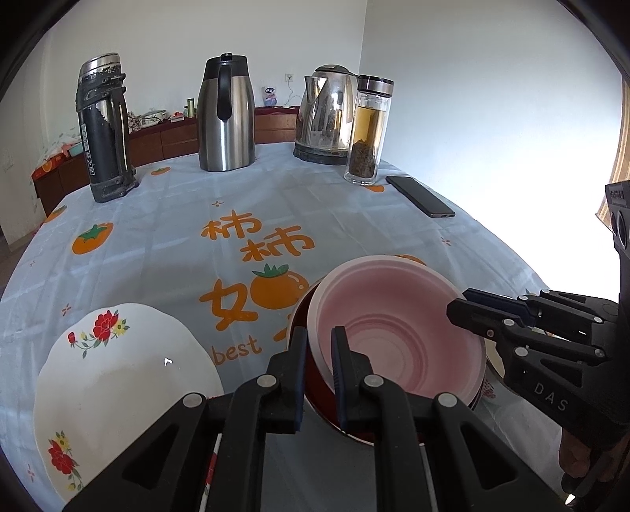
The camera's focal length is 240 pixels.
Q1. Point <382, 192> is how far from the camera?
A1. 43.0 cm

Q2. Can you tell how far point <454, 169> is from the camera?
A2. 143.0 cm

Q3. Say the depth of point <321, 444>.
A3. 13.1 cm

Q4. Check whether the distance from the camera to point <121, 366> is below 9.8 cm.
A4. no

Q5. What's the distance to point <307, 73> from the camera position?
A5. 187.2 cm

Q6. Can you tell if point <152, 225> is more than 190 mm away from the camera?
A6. yes

